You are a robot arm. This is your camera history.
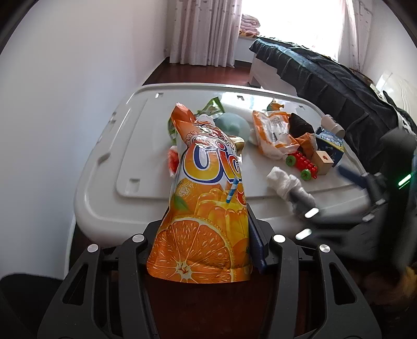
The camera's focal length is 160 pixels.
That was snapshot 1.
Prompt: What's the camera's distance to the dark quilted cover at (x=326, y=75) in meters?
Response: Approximately 0.440 metres.

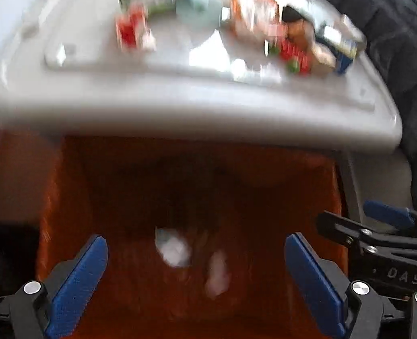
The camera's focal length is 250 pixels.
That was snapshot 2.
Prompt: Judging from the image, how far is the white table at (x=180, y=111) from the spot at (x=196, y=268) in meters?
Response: I get 0.361 metres.

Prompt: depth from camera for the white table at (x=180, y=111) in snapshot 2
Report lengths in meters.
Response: Around 0.221 metres.

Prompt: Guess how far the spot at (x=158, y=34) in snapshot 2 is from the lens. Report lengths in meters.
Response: Looks like 0.265 metres.

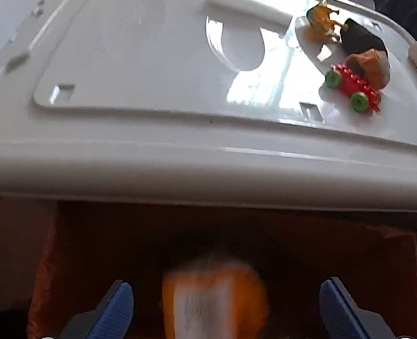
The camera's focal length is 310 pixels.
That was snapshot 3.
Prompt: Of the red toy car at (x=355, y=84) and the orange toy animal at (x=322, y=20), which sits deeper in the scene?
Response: The orange toy animal, by depth.

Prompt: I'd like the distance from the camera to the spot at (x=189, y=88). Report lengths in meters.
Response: The depth is 0.263 metres.

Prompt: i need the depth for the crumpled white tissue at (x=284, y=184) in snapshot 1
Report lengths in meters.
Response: About 0.206 metres.

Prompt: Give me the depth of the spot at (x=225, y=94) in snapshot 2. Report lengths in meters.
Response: The camera is 0.253 metres from the spot at (x=225, y=94) in snapshot 2.

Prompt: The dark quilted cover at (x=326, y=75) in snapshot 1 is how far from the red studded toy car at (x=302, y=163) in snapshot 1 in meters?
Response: Around 0.517 metres.

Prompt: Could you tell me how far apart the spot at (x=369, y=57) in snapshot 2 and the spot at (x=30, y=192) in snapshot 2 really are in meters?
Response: That's roughly 0.821 metres.

